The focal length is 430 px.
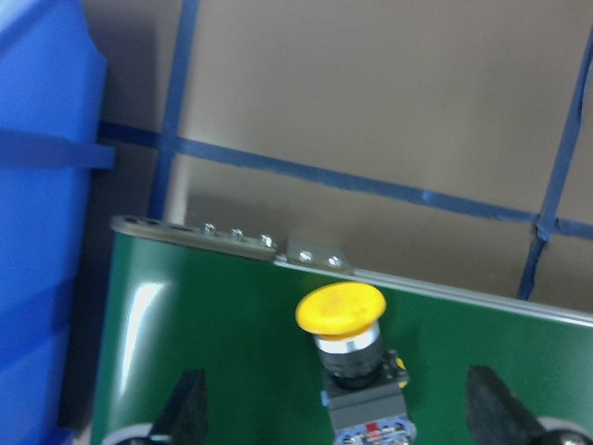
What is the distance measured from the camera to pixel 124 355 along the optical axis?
21.0 centimetres

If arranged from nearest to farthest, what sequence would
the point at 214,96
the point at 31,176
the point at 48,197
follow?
the point at 31,176 < the point at 48,197 < the point at 214,96

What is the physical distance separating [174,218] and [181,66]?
0.310 feet

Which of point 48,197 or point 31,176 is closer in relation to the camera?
point 31,176

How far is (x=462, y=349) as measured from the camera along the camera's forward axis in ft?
0.69

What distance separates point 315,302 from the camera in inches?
8.08

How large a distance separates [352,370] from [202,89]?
18.6 cm

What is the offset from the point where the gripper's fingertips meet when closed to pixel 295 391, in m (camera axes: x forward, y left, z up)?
(0.052, 0.014, -0.025)

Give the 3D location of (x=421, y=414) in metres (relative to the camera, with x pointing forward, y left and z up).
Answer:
(0.214, -0.061, -0.095)

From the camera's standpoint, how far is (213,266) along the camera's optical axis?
205mm

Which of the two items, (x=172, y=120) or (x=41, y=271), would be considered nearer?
(x=41, y=271)

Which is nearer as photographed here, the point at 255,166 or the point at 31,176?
the point at 31,176

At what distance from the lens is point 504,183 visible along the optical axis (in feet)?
0.89

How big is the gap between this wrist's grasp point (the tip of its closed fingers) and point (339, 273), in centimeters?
5.9

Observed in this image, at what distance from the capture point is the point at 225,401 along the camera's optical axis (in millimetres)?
212

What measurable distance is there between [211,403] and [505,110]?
0.24 meters

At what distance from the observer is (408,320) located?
20.9 centimetres

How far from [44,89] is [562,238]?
30.4 centimetres

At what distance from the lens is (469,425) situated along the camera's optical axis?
145mm

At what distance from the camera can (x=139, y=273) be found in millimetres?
206

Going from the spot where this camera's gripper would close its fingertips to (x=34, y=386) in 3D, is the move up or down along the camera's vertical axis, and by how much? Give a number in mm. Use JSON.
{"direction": "down", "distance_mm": 34}

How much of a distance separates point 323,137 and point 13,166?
166 mm

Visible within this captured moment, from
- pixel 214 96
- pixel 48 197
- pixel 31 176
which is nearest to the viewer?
pixel 31 176

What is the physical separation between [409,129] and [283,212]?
0.311ft

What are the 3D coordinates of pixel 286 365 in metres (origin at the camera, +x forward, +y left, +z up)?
(0.211, 0.006, -0.069)

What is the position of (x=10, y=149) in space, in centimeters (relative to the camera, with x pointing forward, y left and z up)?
(17.0, 11.4, 3.0)

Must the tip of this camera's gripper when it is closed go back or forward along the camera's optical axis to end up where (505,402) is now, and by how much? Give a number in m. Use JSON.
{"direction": "back", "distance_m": 0.041}
